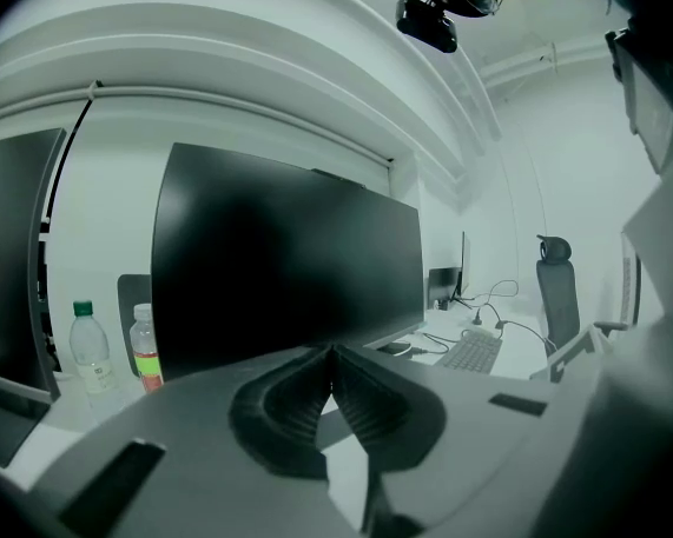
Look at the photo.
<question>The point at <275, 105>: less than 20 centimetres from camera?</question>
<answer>No</answer>
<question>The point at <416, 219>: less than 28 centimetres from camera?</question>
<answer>No</answer>
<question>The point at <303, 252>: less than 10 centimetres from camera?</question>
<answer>No</answer>
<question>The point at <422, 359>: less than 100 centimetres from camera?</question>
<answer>Yes</answer>
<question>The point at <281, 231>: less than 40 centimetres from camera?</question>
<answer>Yes</answer>
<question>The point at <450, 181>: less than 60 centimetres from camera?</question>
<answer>No</answer>
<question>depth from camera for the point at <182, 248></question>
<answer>15.8 centimetres</answer>
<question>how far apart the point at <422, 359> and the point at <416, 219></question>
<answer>39.7 centimetres</answer>
